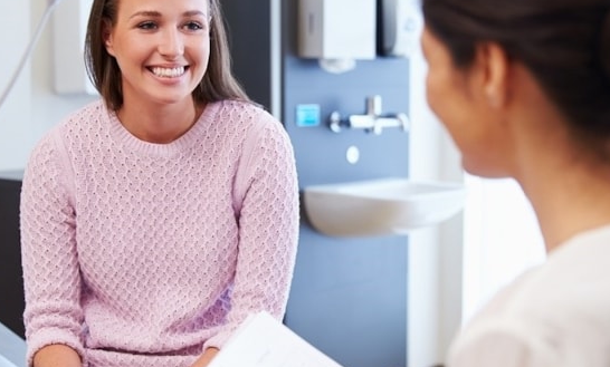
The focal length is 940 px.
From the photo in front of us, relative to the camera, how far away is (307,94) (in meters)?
2.67

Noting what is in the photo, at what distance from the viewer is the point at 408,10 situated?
2831 mm

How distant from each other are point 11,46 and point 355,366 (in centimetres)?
139

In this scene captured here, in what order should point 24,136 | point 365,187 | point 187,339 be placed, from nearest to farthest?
point 187,339 < point 24,136 < point 365,187

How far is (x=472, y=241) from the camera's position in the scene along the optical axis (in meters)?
3.24

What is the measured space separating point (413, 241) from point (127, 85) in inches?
75.2

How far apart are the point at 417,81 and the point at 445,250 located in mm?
615

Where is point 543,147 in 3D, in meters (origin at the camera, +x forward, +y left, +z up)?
(0.70, -0.18, 0.03)

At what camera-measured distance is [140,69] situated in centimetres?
143

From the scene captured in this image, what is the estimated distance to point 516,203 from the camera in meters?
3.06

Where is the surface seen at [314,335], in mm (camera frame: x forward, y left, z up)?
(2733, -28, -440)

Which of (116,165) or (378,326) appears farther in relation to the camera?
(378,326)

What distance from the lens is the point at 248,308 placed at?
1.41m

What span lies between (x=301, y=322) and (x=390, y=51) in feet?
2.79

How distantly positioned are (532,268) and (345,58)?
2045 mm

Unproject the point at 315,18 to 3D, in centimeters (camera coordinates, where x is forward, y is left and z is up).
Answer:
(259, -3, 46)

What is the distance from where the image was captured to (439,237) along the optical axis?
3367mm

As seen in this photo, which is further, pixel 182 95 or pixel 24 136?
pixel 24 136

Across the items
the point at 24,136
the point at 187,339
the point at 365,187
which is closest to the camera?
the point at 187,339

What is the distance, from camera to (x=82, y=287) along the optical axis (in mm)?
1497

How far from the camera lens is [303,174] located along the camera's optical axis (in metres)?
2.68

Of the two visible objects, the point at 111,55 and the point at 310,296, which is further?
the point at 310,296

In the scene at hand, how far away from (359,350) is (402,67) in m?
0.90
